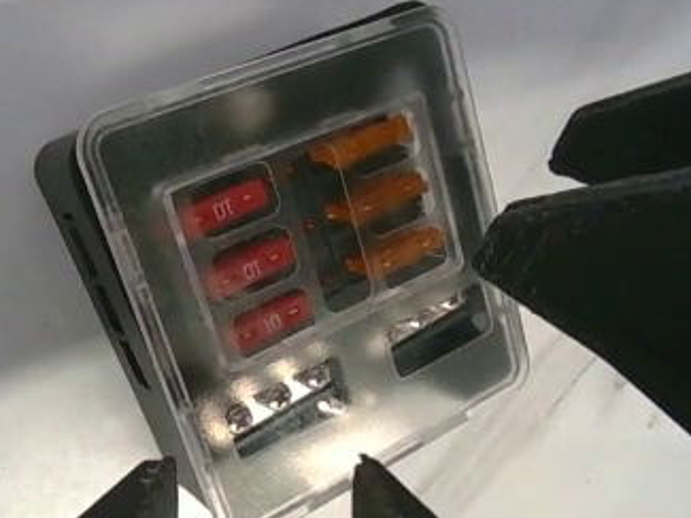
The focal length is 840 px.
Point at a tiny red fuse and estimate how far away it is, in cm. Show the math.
Pixel: (217, 211)
Edge pixels: (181, 223), (270, 193)
Apparent span = √((270 - 181)² + (223 - 193)²) = 94 px
True span ≈ 1.9 cm
Distance = focal length × true span / apparent span = 840 × 1.9 / 94 = 17.0 cm
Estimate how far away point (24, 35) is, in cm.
16.9
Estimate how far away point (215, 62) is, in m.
0.187
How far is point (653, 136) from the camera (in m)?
0.168
